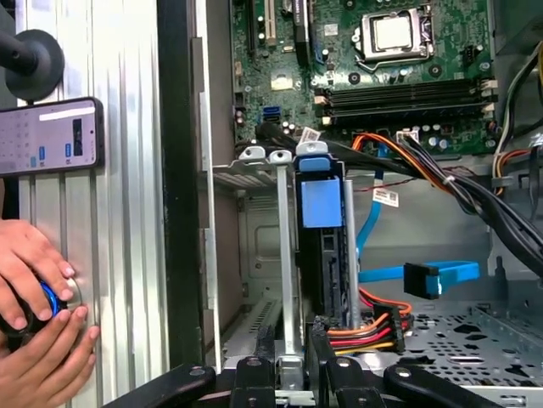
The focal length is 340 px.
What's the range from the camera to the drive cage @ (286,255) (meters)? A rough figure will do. Roughly 0.19 meters.
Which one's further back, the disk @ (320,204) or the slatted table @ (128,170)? The slatted table.
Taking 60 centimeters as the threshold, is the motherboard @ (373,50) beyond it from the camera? Nope.
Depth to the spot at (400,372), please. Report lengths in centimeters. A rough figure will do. Roughly 11 centimeters.
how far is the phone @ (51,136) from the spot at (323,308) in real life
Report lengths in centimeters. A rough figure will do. Roughly 36 centimeters.
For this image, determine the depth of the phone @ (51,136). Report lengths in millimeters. Roughly 375 millimeters.
